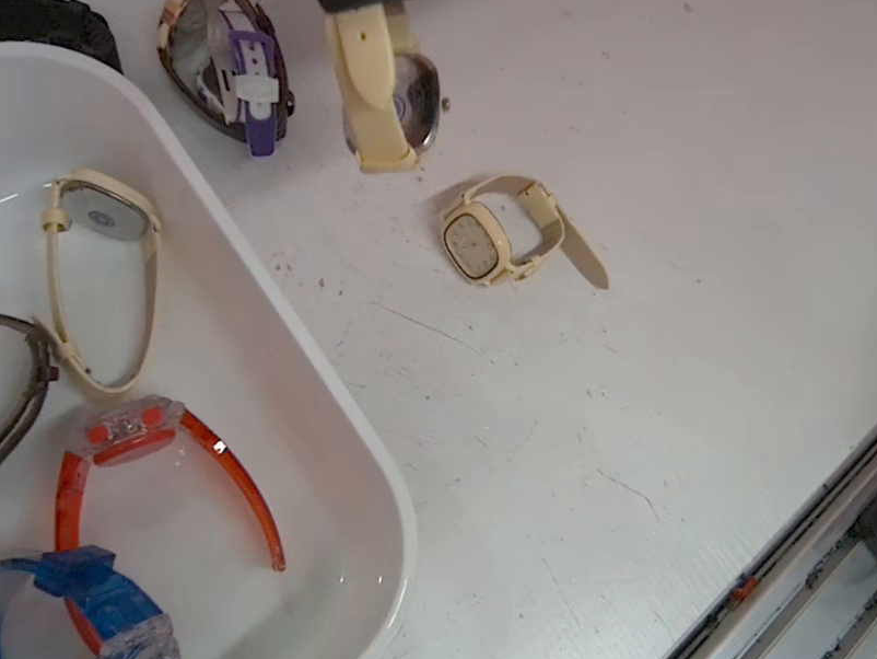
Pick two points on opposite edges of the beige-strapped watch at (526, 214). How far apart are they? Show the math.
True size ~ 5.0 cm
Endpoints: (524, 277), (528, 178)
Size in pixels = sqrt((528 - 524)**2 + (277 - 178)**2) = 99 px
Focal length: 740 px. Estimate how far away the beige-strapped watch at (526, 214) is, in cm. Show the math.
Distance from the camera = focal length * true size / size in pixels = 740 * 5.0 / 99 = 37.4 cm
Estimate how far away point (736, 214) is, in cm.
42.1
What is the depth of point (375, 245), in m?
0.350
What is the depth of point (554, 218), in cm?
37.0
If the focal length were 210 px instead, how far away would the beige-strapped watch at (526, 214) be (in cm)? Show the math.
Distance from the camera = focal length * true size / size in pixels = 210 * 5.0 / 99 = 10.6 cm
